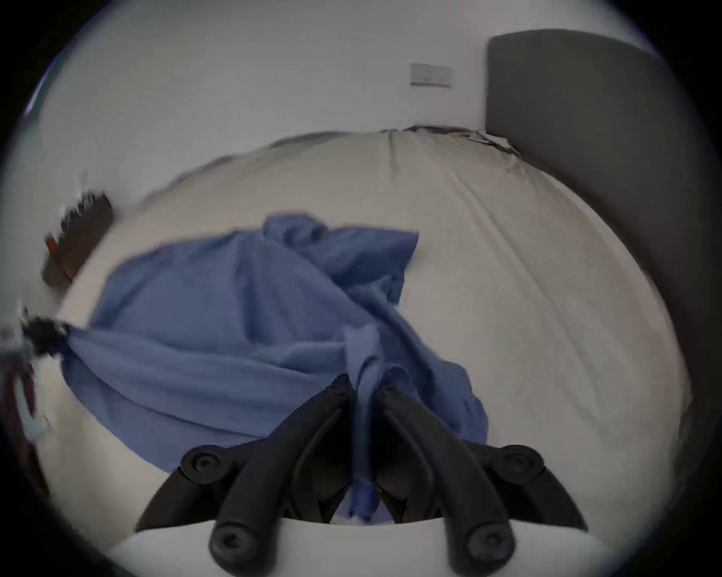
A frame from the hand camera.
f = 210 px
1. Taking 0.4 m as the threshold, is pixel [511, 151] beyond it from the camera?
Yes.
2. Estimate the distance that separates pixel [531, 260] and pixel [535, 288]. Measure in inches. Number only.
1.8
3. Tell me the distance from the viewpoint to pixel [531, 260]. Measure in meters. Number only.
0.199
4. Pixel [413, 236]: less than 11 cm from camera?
No.
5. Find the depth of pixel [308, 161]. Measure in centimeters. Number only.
46.1
